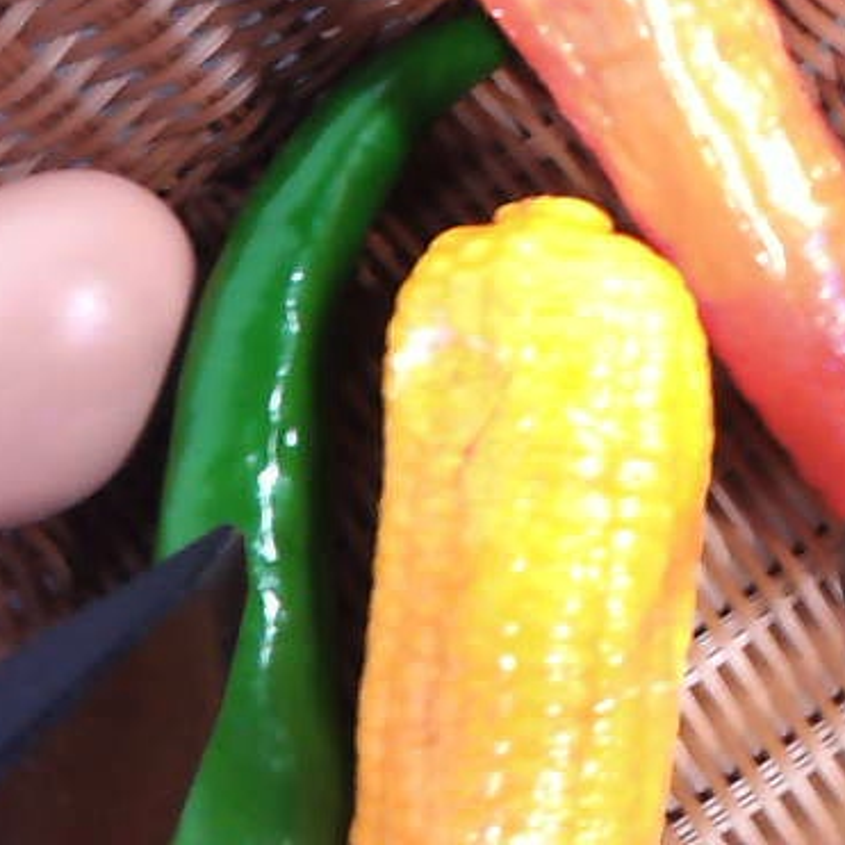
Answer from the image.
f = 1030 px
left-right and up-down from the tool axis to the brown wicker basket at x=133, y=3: left 0.07 metres, up 0.06 metres
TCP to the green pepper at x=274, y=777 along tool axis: 0.01 metres
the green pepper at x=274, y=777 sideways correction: left 0.04 metres
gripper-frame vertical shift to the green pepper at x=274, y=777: down 0.05 metres
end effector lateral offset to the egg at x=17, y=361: left 0.08 metres
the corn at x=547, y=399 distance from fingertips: 0.02 metres
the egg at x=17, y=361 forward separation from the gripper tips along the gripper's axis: 0.04 metres
